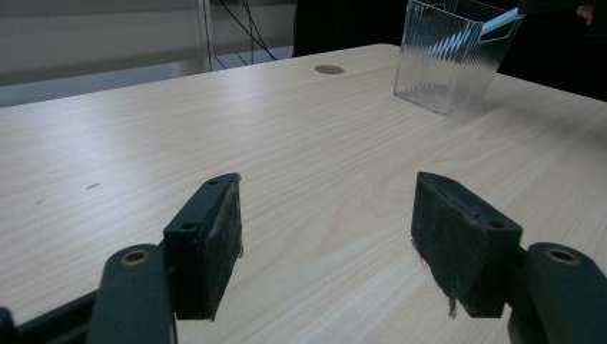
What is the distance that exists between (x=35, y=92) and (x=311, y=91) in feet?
6.402

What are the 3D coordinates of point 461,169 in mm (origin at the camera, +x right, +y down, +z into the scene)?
(143, -2, 279)

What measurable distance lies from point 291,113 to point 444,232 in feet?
0.944

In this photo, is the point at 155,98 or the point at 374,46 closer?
the point at 155,98

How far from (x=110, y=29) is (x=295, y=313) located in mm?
1511

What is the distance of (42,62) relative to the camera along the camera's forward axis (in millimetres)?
1182

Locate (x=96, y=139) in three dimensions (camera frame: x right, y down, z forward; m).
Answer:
(-0.191, -0.030, 0.285)

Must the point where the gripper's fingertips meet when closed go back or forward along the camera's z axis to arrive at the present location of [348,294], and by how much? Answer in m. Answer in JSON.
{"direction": "forward", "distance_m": 0.057}

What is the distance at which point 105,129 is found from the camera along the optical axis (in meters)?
0.303

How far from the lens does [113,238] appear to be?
19.2 cm

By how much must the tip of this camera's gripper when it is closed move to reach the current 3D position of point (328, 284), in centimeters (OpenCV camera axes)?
(0.5, 5.6, 6.1)

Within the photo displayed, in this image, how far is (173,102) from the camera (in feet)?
1.194

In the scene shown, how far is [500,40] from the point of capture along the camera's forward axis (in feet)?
1.150

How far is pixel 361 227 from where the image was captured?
21.3cm

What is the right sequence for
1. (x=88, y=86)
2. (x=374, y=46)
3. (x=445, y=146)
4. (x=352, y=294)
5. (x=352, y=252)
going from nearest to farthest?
1. (x=352, y=294)
2. (x=352, y=252)
3. (x=445, y=146)
4. (x=374, y=46)
5. (x=88, y=86)

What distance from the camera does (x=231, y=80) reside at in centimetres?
43.2

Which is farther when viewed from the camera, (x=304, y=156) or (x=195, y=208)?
(x=304, y=156)

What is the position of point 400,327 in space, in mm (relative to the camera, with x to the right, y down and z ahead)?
(49, 79, 157)

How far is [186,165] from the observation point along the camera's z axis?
0.261 m

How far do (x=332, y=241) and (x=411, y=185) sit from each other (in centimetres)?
9.4

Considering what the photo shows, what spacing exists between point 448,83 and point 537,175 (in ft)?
0.442

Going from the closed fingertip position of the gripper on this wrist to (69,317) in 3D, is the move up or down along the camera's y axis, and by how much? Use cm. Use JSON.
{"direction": "down", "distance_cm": 2.1}

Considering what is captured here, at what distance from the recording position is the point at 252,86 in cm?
41.9

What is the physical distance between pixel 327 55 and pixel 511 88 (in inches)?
12.08

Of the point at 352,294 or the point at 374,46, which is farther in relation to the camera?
the point at 374,46

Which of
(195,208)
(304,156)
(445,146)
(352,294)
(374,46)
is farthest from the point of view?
(374,46)

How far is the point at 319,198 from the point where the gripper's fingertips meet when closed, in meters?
0.122
